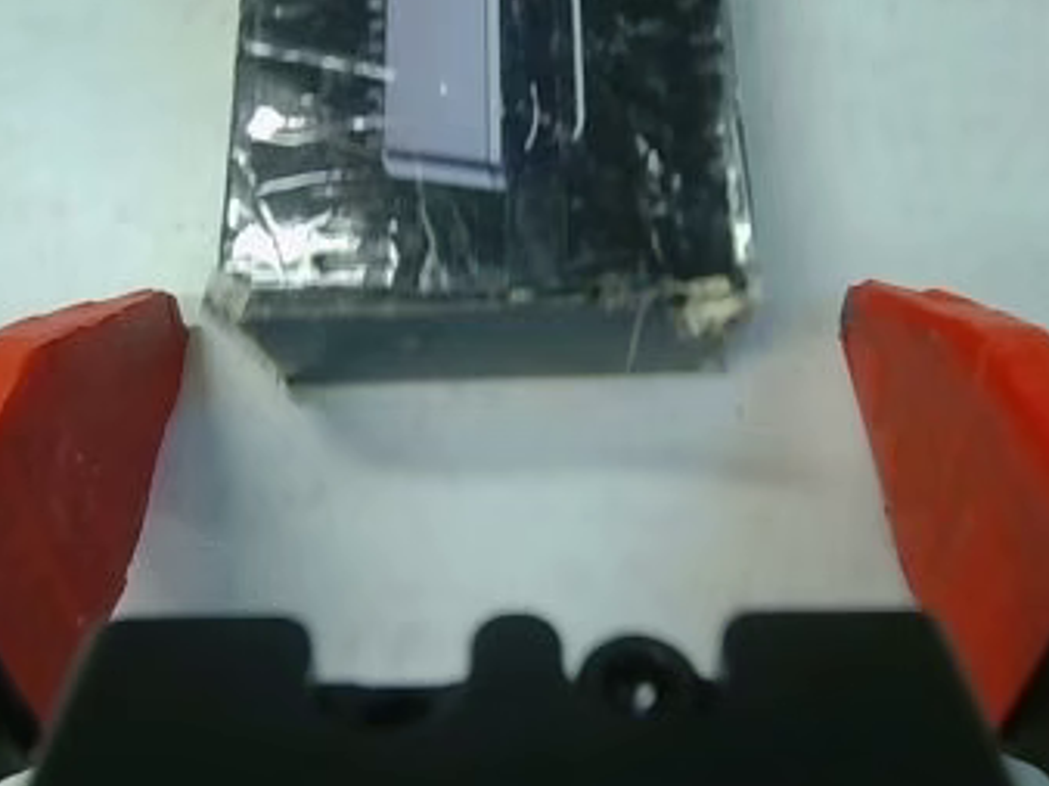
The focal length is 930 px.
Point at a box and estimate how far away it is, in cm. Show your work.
Pixel: (488, 163)
Opposite edges: (243, 3), (724, 3)
Apparent size = 724 - 243 = 481 px
Actual size ~ 6.3 cm
Distance = focal length * actual size / apparent size = 930 * 6.3 / 481 = 12.2 cm
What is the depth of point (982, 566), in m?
0.092
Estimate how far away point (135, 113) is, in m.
0.145
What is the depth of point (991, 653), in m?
0.089
